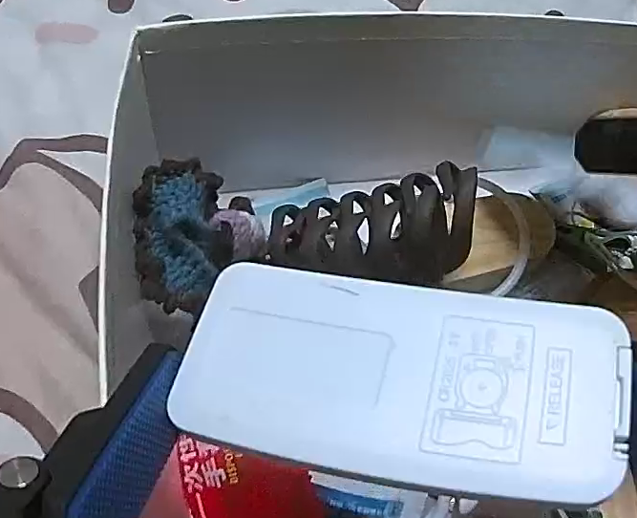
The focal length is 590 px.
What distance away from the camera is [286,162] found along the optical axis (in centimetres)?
30.1

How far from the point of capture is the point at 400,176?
1.062 ft

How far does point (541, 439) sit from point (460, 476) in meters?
0.015

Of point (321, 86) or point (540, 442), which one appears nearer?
point (540, 442)

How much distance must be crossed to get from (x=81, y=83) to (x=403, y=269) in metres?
0.246

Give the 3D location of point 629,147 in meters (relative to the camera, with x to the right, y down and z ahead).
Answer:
(0.094, -0.032, 0.157)

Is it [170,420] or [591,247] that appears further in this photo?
[591,247]

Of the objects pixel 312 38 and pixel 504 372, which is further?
pixel 312 38

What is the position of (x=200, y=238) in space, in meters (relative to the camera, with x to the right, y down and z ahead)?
(-0.042, -0.007, 0.207)

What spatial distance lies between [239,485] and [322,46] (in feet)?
0.600

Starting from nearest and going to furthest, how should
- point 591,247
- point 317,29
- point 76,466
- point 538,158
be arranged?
point 76,466 < point 317,29 < point 591,247 < point 538,158

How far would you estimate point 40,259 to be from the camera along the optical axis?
284 millimetres

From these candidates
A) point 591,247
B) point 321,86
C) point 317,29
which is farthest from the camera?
point 591,247

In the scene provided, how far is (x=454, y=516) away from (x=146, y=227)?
15.8cm

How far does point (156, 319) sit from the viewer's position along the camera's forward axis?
0.217m

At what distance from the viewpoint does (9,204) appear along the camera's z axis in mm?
296

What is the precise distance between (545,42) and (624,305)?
5.35 inches

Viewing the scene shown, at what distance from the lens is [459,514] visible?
0.668 ft

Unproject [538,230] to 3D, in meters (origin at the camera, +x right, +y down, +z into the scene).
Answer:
(0.114, -0.013, 0.290)

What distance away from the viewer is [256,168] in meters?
0.301

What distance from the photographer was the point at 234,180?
0.306 m

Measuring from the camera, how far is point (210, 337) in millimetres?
110
